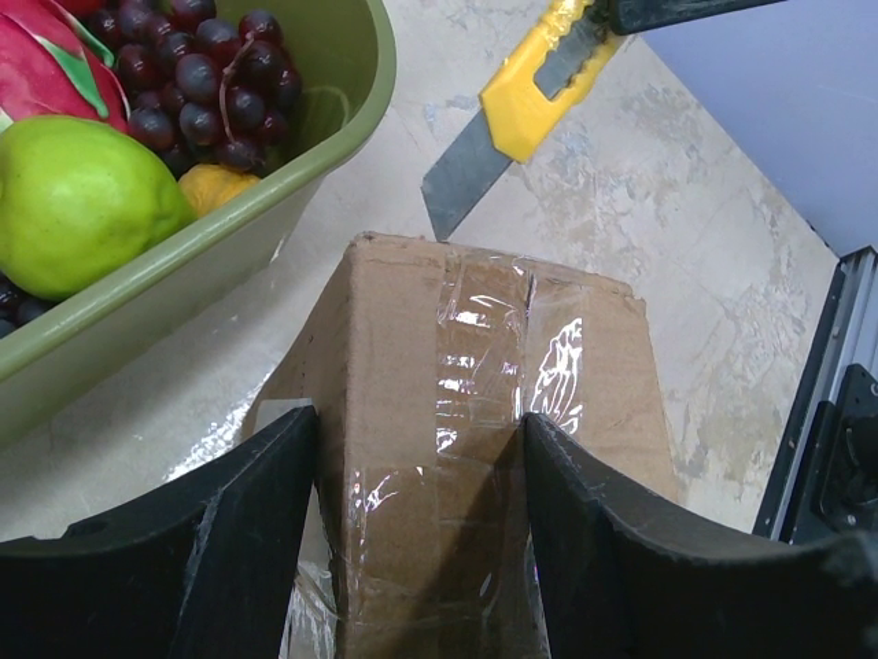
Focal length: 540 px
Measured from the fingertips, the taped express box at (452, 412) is 2.0 cm away.
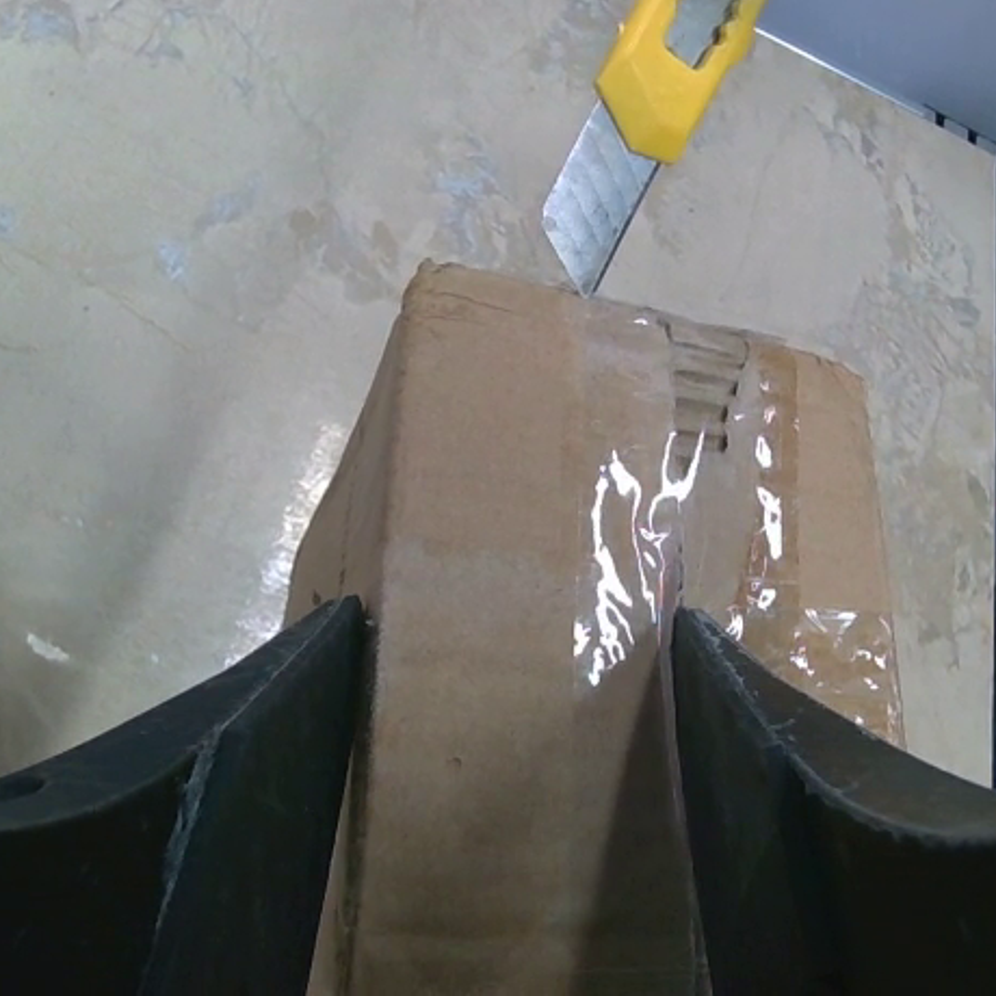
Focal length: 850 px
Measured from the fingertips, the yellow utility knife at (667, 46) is 10.9 cm away.
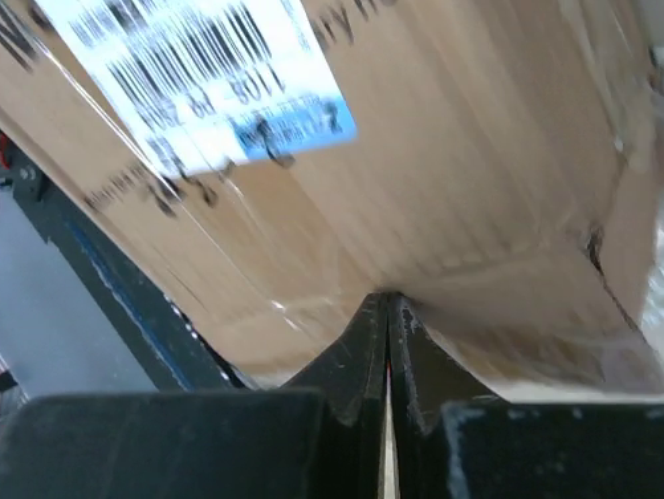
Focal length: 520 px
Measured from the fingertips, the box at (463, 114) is 6.6 cm away.
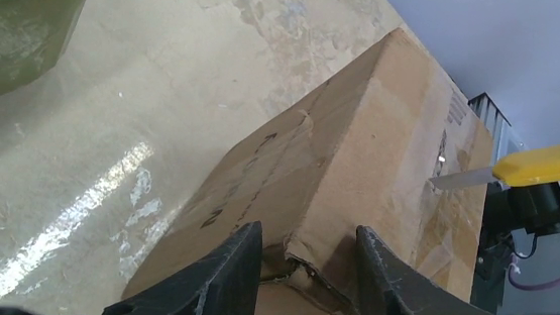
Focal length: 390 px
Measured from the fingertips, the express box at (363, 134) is 5.2 cm away.
